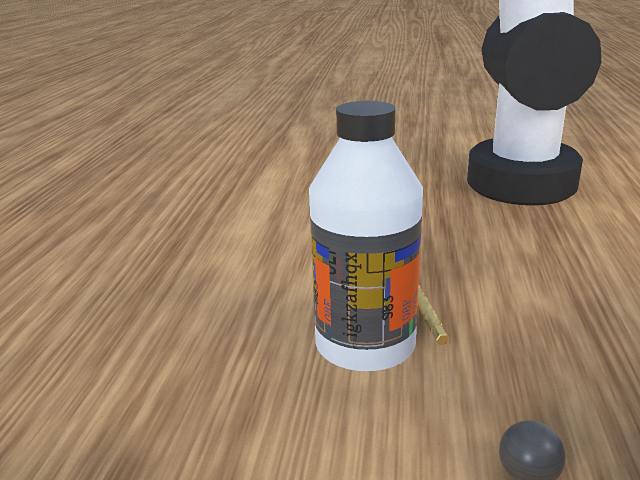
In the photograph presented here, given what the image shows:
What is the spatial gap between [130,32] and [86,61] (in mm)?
441

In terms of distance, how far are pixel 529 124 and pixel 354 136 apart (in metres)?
0.29

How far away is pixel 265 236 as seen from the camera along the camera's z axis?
1.649ft

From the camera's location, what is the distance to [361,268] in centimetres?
31.4

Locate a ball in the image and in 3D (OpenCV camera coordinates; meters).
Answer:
(532, 451), at (0.089, 0.089, 0.255)

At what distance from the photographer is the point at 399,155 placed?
12.25 inches

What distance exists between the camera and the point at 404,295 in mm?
329

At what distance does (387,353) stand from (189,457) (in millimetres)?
119

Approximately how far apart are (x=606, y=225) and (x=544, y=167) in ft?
0.23

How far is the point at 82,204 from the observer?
0.58 metres

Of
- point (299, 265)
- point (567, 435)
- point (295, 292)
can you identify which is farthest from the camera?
point (299, 265)

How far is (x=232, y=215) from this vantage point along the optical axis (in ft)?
1.78

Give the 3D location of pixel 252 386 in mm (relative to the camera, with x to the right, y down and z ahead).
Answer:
(-37, 81, 335)

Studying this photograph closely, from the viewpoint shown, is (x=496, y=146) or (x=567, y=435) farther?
(x=496, y=146)

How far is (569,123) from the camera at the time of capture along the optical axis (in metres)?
0.77

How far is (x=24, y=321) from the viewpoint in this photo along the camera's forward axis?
15.75 inches

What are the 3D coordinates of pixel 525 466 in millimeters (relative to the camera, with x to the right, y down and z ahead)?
(87, 95, 256)

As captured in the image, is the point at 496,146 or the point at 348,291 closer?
the point at 348,291
